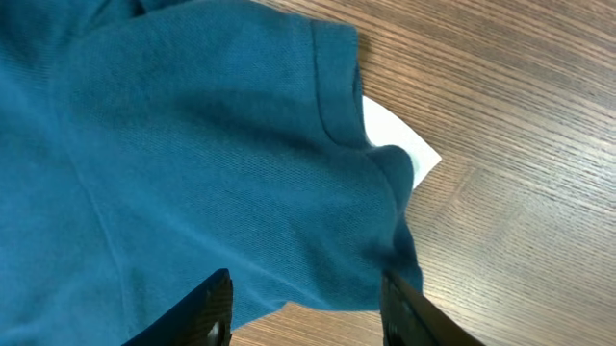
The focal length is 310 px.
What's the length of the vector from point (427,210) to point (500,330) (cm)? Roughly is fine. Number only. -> 11
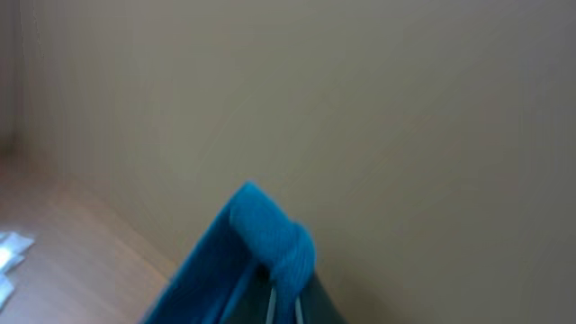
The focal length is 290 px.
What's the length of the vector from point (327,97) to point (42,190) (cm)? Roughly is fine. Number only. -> 58
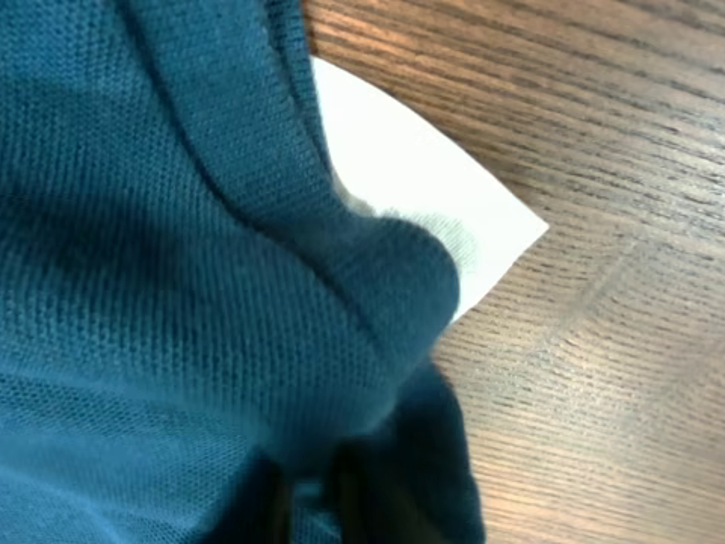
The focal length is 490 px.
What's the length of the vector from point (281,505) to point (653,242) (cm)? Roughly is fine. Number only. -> 8
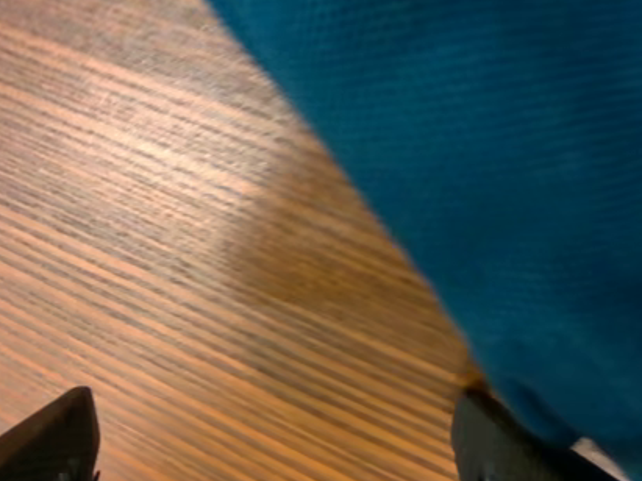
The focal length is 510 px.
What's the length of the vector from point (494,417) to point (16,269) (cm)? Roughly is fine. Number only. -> 12
